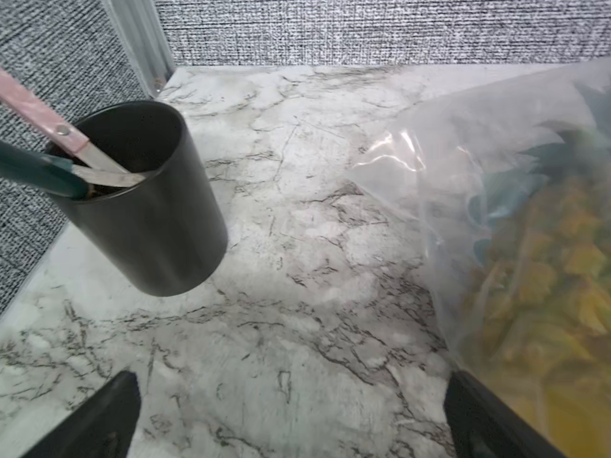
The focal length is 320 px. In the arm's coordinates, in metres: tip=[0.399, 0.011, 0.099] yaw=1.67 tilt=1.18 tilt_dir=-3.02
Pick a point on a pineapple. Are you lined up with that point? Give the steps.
Pineapple: at (601, 290)
Going straight down, the gripper lands at: (300, 434)
Error right in the image ≈ 0.109 m
Error up in the image ≈ 0.025 m
Image right, in the arm's axes = (cos(yaw), sin(yaw)) = (cos(1.67), sin(1.67)) = (-0.099, 0.995)
Image up, in the arm's axes = (-sin(yaw), cos(yaw)) = (-0.995, -0.099)
Move = error right × image right + error up × image up = 0.109 × (-0.099, 0.995) + 0.025 × (-0.995, -0.099) = (-0.036, 0.106) m
Goal = tip + move = (0.399, 0.011) + (-0.036, 0.106) = (0.363, 0.117) m
Distance to move = √((-0.036)² + 0.106²) = 0.112 m
Lined up (within 0.02 m)? 0.112 ≥ 0.02, so no
